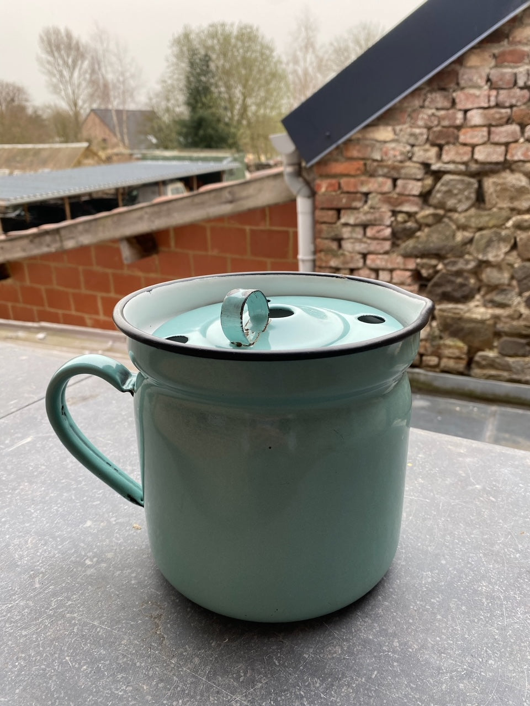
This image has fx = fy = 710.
(1) Which one's nearer, the enamel lid or pixel [102, 560]?
Options: pixel [102, 560] | the enamel lid
Solution: the enamel lid
(2) Determine whether the pot rim lip is located at a distance greater than 0.22 m from the camera.
Options: Yes | No
Solution: Yes
(3) Would you say the pot handle at pixel [74, 431] is behind the enamel pot at pixel [264, 433], depth-wise, from the camera's view?
Options: Yes | No
Solution: Yes
(4) Distance, the enamel lid at pixel [277, 322] to the pot rim lip at pixel [274, 355]?
Options: 0.07 m | 0.27 m | 0.13 m | 0.03 m
Solution: 0.07 m
(5) Which of these is closer to the viewer: pixel [303, 483] or pixel [456, 584]?
Options: pixel [456, 584] | pixel [303, 483]
Solution: pixel [303, 483]
